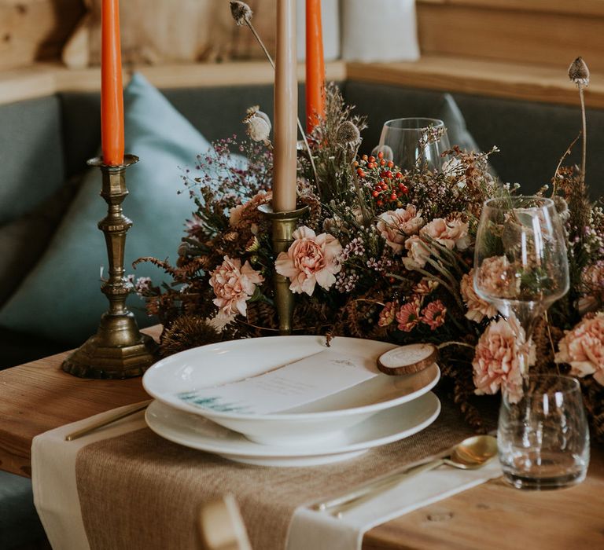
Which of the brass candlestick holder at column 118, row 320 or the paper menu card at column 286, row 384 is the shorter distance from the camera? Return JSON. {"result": "paper menu card"}
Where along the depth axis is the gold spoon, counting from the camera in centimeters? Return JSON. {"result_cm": 121}
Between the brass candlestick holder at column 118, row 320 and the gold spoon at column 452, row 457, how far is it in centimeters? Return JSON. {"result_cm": 42}
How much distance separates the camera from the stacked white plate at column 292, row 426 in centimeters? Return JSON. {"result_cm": 119}
